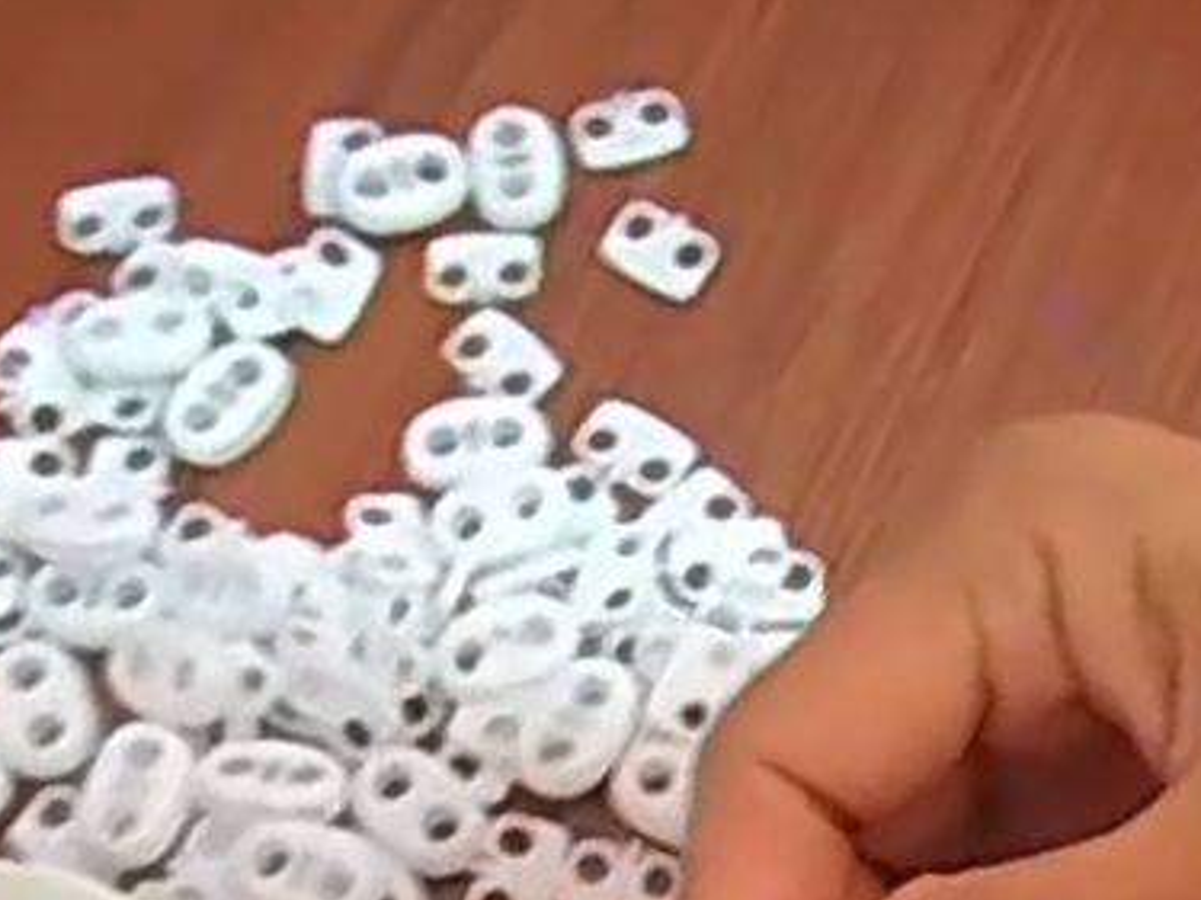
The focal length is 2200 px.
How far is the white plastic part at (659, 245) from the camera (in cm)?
36.7
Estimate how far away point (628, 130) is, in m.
0.373
